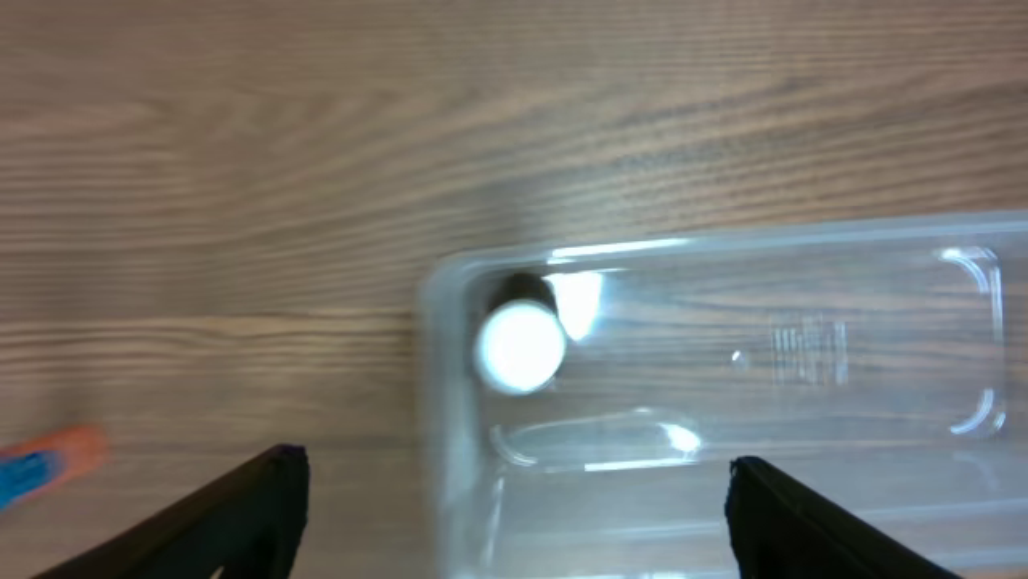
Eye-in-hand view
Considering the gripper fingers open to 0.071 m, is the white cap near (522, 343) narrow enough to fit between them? yes
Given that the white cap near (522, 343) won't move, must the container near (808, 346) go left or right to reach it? left
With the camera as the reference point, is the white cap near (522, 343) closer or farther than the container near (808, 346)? closer
